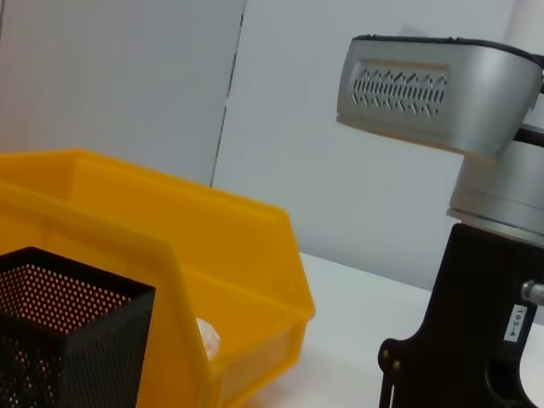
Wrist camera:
The spot at (x=456, y=299): more than 69 centimetres from the lens or not? No
Range to the spot at (x=265, y=279)? The spot at (x=265, y=279) is at a depth of 49.0 centimetres.
I need to know: is the spot at (x=488, y=91) nearer the camera than the spot at (x=131, y=182) is? Yes
So how far away from us is the spot at (x=410, y=26) in this picture? The spot at (x=410, y=26) has a depth from the camera of 80.4 centimetres.
Length of the straight line joining the spot at (x=292, y=395) and the spot at (x=131, y=182)? The vector from the spot at (x=292, y=395) to the spot at (x=131, y=182) has a length of 18.6 centimetres.
Distance, the spot at (x=265, y=279) to the spot at (x=456, y=299)? The real-world distance between the spot at (x=265, y=279) and the spot at (x=456, y=299) is approximately 16.7 centimetres.
